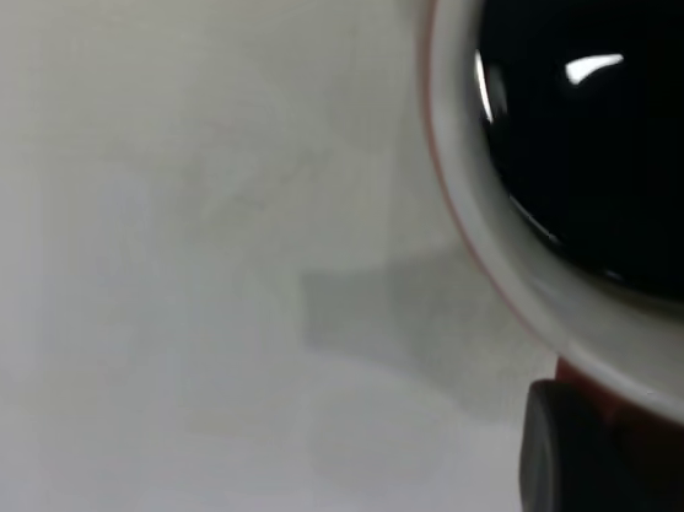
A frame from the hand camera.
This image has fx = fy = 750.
### I want to know how far the surface at <97, 434> is from the camera.
9.7 inches

### At what distance from the camera does the surface at <235, 188> appear?
8.1 inches

### State how much farther from the camera the surface at <210, 511> is than the surface at <346, 20>.
2.4 inches

### Tell me how far into the scene the surface at <66, 495> sits, measured from the camera.
10.2 inches

### How far is the surface at <346, 20> located from the surface at <66, 495>?
7.3 inches

### Is the surface at <145, 311> nearer than 18 inches to the camera or not? True or false?
true

### I'd like to know the distance between the surface at <97, 434> and the surface at <145, 311>.
2.0 inches

